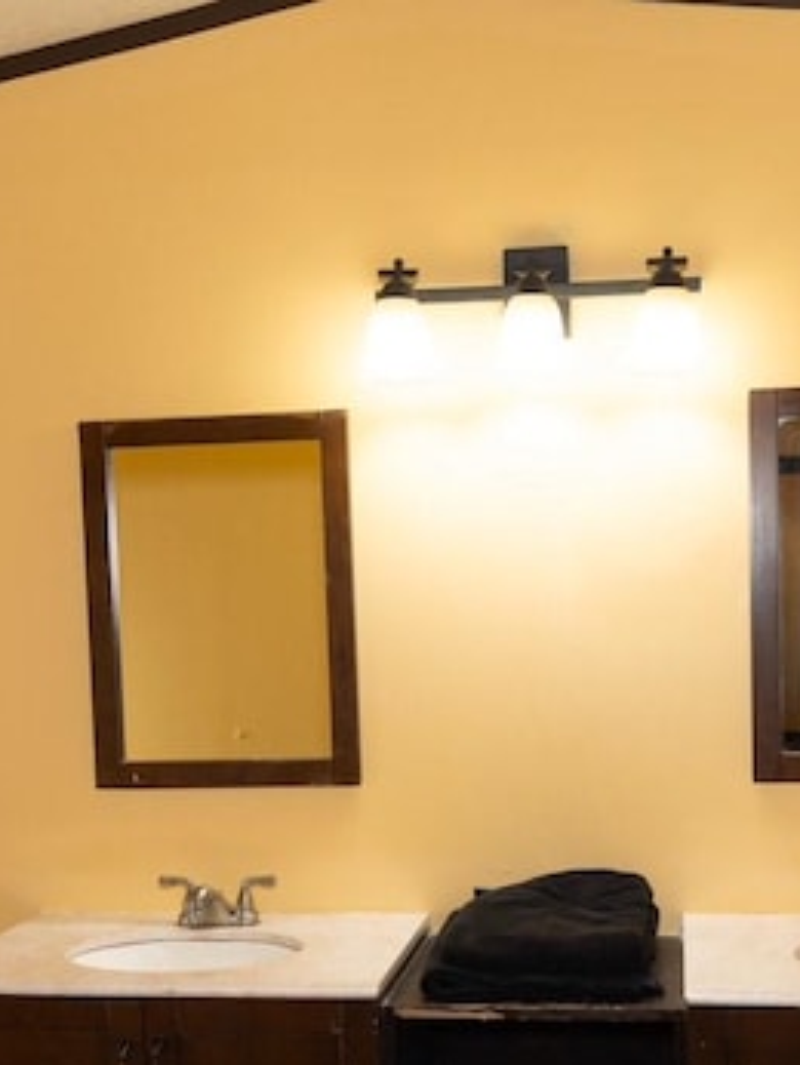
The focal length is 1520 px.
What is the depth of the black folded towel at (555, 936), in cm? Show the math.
Opposite edges: (433, 939), (659, 939)
True span: about 34.4 cm
Span in pixels = 659 - 433 = 226 px
Distance from the camera = focal length * true span / span in pixels = 1520 * 34.4 / 226 = 231.4 cm
